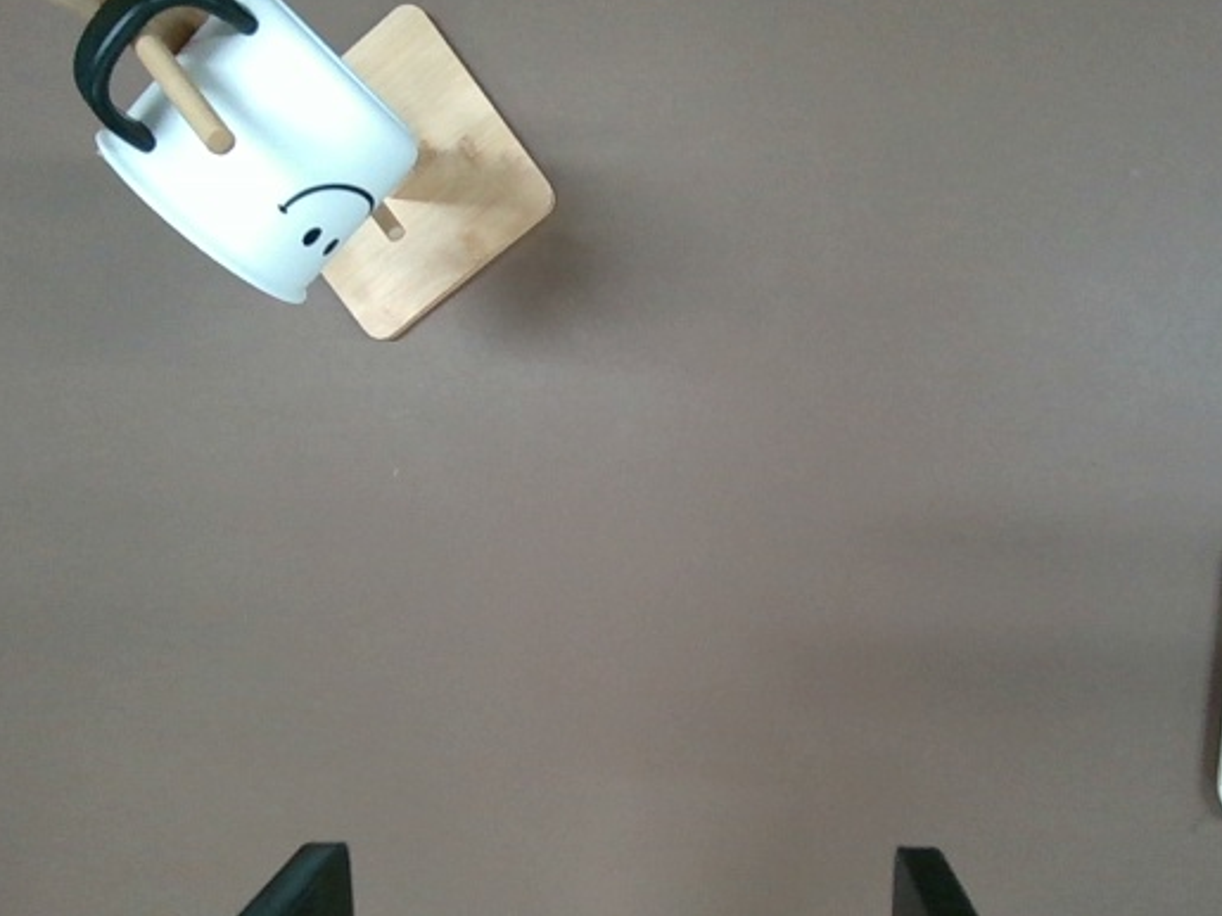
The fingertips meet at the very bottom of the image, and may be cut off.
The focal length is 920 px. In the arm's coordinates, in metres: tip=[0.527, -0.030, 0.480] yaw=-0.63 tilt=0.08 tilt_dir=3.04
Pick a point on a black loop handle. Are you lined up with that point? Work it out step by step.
Black loop handle: at (107, 46)
Going straight down, the gripper lands at: (712, 549)
Gap right in the image: about -0.189 m
Gap up in the image: about 0.217 m
Image right, in the arm's axes = (cos(yaw), sin(yaw)) = (cos(-0.63), sin(-0.63)) = (0.808, -0.589)
Image up, in the arm's axes = (-sin(yaw), cos(yaw)) = (0.589, 0.808)
Move = gap right * image right + gap up * image up = -0.189 * (0.808, -0.589) + 0.217 * (0.589, 0.808) = (-0.025, 0.287) m
Target = tip + move = (0.527, -0.030) + (-0.025, 0.287) = (0.502, 0.257) m
Length of the move = sqrt((-0.025)^2 + 0.287^2) = 0.288 m
Lined up (within 0.02 m)? 0.288 >= 0.02, so no
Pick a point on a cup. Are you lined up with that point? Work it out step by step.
Cup: at (323, 153)
Going straight down, the gripper lands at: (712, 549)
Gap right in the image: about -0.137 m
Gap up in the image: about 0.193 m
Image right, in the arm's axes = (cos(yaw), sin(yaw)) = (cos(-0.63), sin(-0.63)) = (0.808, -0.589)
Image up, in the arm's axes = (-sin(yaw), cos(yaw)) = (0.589, 0.808)
Move = gap right * image right + gap up * image up = -0.137 * (0.808, -0.589) + 0.193 * (0.589, 0.808) = (0.003, 0.237) m
Target = tip + move = (0.527, -0.030) + (0.003, 0.237) = (0.530, 0.207) m
Length of the move = sqrt(0.003^2 + 0.237^2) = 0.237 m
Lined up (within 0.02 m)? 0.237 >= 0.02, so no
